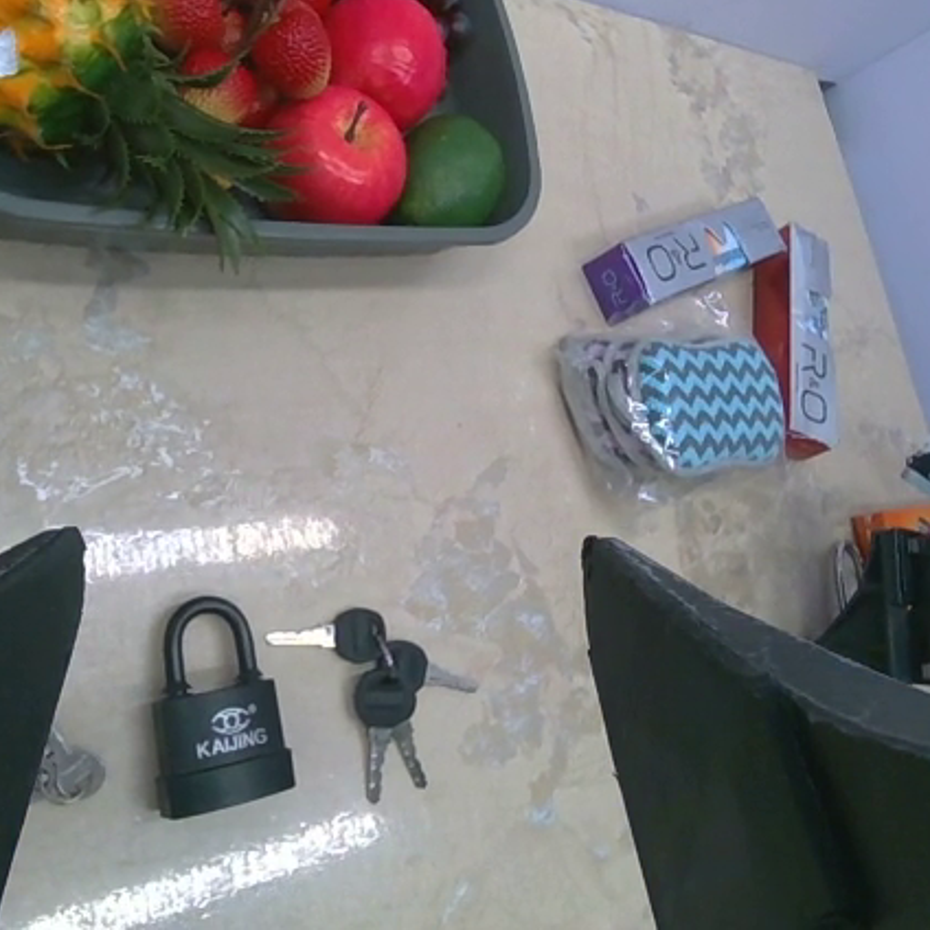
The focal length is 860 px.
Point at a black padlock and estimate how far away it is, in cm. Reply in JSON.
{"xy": [222, 755], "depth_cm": 35.6}
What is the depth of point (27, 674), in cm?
12.5
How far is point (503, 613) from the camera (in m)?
0.485
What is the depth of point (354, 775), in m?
0.412
